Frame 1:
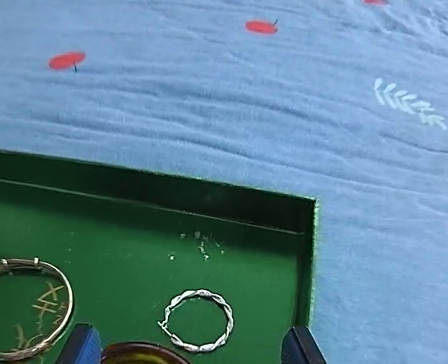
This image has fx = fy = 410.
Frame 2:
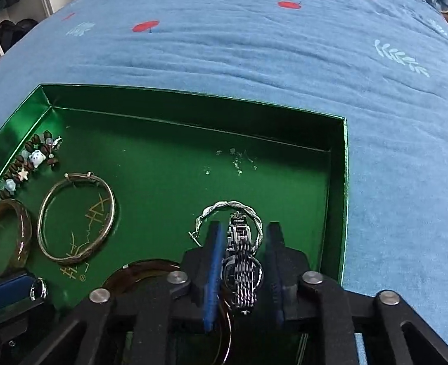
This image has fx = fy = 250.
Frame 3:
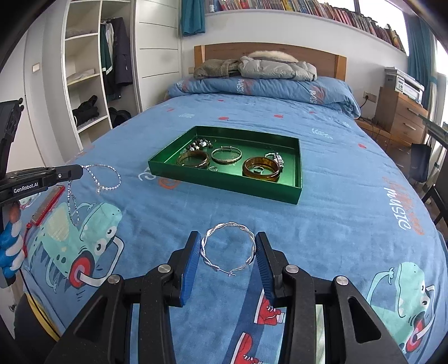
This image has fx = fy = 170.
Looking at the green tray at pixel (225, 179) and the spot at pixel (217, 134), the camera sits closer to the green tray at pixel (225, 179).
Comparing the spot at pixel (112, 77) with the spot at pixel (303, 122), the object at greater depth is the spot at pixel (112, 77).
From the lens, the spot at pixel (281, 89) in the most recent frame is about one hundred four centimetres away.
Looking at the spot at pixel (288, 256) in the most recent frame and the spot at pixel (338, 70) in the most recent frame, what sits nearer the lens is the spot at pixel (288, 256) in the most recent frame.
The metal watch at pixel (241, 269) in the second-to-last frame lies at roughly thirteen centimetres from the camera.
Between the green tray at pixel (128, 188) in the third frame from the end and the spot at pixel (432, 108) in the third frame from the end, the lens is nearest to the green tray at pixel (128, 188) in the third frame from the end.
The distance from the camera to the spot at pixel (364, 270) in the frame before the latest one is thirteen centimetres.
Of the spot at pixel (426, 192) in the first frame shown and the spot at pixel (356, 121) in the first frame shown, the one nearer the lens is the spot at pixel (426, 192) in the first frame shown.
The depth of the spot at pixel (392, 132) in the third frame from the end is thirty-eight centimetres.
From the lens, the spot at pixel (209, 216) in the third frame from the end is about twenty-eight centimetres away.
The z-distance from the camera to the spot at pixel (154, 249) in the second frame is fourteen centimetres.
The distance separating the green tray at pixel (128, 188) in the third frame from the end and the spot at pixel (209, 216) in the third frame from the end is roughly six centimetres.
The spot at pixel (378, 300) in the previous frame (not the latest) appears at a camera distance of six centimetres.
